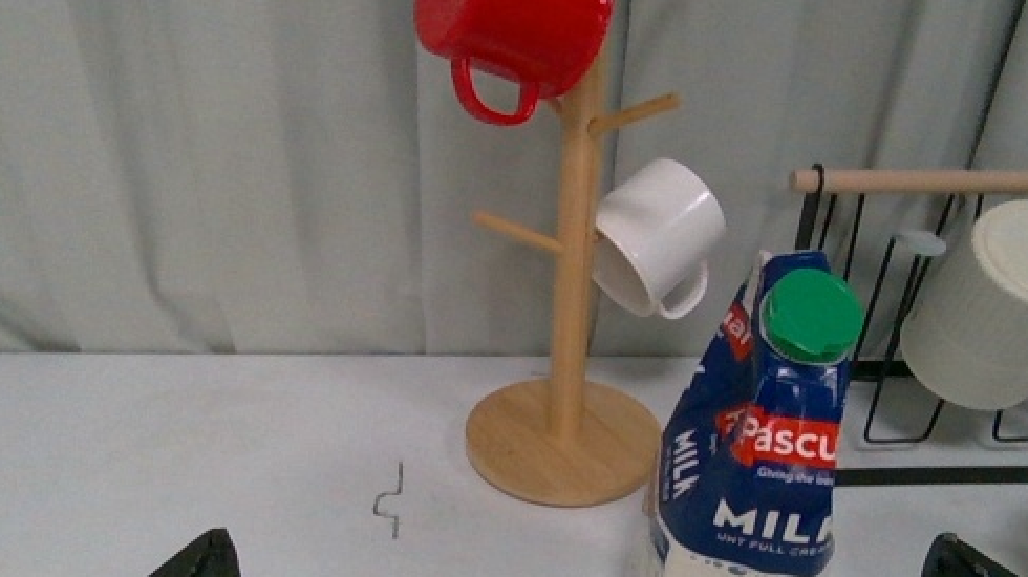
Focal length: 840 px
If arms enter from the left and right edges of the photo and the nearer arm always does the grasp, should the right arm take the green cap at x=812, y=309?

Yes.

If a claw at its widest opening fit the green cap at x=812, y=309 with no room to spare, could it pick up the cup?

No.

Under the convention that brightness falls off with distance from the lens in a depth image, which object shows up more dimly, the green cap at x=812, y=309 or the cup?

The cup.

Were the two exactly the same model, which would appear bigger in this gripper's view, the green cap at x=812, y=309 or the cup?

The green cap.

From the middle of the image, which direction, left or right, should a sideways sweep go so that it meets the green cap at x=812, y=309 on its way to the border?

Right.

